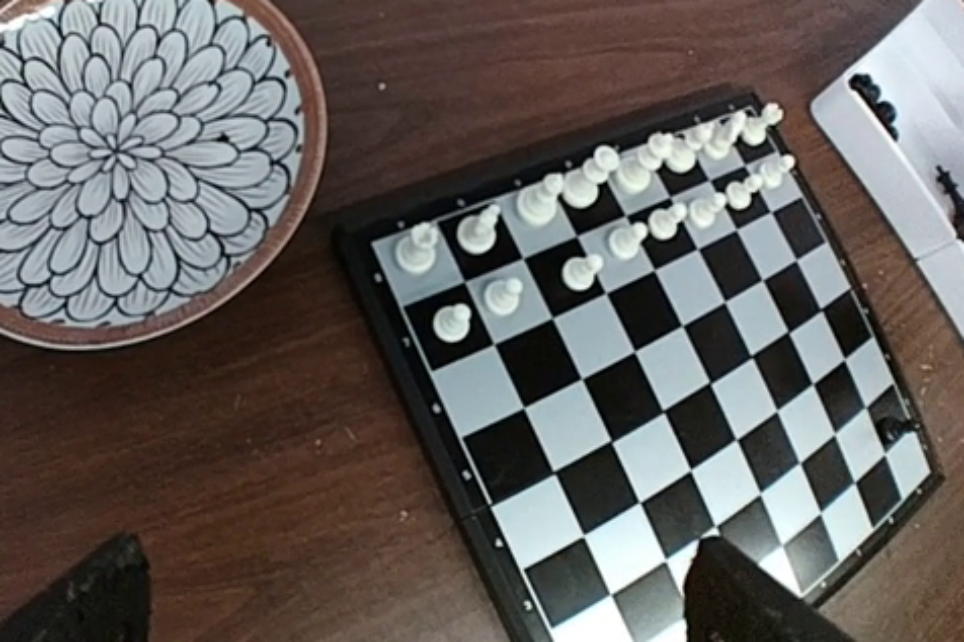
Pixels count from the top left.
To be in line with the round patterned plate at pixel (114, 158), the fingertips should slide 14.8 cm to the left.
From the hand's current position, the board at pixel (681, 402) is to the right.
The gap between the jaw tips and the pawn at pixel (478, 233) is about 21.1 cm.
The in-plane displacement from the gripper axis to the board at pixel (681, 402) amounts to 12.7 cm to the right and 11.5 cm down.
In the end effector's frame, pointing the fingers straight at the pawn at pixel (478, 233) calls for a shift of 2.6 cm to the right and 3.7 cm down.
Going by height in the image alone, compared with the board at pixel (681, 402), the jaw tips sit lower.
